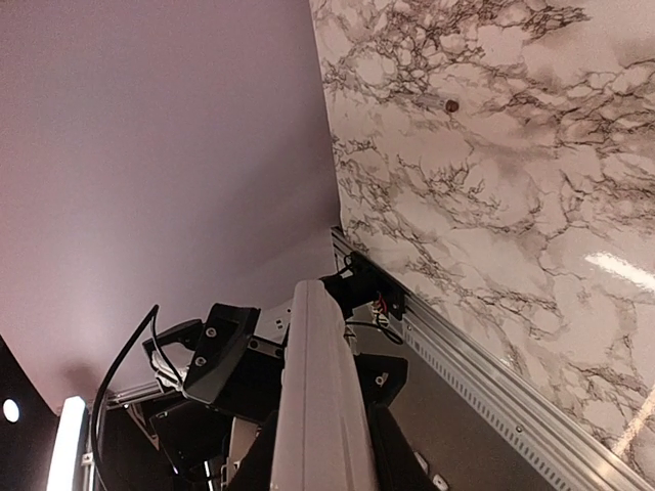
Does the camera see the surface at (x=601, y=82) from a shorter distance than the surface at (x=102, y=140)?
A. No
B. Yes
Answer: B
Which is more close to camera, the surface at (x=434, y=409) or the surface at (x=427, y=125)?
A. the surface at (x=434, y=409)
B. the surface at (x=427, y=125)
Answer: B
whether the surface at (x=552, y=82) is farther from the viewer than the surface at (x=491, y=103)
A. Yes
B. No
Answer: B
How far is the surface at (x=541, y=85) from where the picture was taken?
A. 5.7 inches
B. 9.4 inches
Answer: B
